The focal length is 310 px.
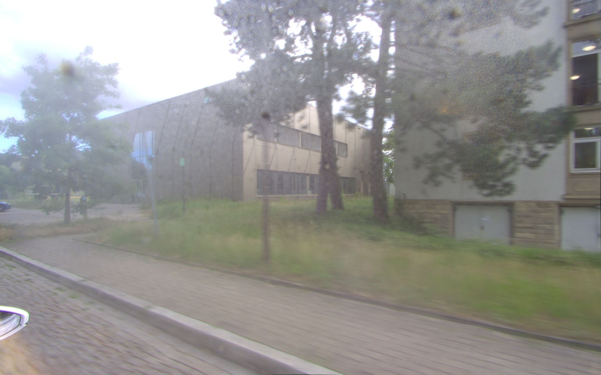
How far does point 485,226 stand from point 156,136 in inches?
1150

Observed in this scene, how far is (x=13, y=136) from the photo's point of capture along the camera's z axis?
11426 mm

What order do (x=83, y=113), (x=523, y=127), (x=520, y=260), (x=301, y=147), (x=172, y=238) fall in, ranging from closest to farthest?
1. (x=520, y=260)
2. (x=172, y=238)
3. (x=523, y=127)
4. (x=83, y=113)
5. (x=301, y=147)

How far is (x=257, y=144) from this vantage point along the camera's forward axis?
989 inches

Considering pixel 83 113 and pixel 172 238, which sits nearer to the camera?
pixel 172 238

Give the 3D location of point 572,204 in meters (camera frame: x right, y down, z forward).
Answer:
(11.42, 0.46, 12.89)

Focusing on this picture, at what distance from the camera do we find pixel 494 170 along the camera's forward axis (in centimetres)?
847

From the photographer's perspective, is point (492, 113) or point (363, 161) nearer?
point (492, 113)

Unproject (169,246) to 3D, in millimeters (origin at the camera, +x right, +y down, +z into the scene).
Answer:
(-3059, 1195, 7158)

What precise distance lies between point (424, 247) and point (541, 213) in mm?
9804

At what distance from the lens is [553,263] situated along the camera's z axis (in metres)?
5.68

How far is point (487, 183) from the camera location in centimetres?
931

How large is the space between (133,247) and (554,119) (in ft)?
39.8

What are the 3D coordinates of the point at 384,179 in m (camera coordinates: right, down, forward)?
(3.76, -0.59, 13.83)

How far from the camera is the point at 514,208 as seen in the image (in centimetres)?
1409

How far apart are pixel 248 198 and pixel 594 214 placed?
65.5 ft

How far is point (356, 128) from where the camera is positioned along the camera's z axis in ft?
24.6

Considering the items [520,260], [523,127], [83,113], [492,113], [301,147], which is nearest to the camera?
[520,260]

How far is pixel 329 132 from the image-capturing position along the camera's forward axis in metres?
13.9

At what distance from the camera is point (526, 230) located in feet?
45.1

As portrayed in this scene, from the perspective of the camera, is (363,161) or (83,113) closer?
(83,113)

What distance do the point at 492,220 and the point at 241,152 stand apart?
17243mm

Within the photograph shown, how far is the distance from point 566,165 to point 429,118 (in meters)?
9.24
